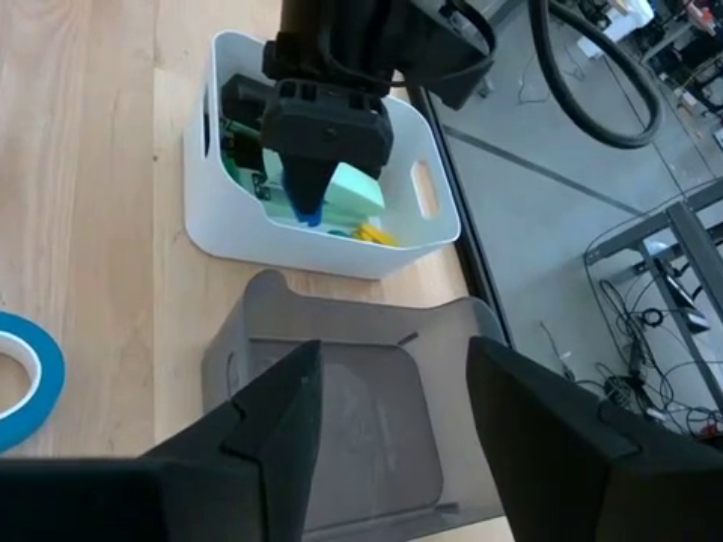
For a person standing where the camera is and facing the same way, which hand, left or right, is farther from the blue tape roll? right
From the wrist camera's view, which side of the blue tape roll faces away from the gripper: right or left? left
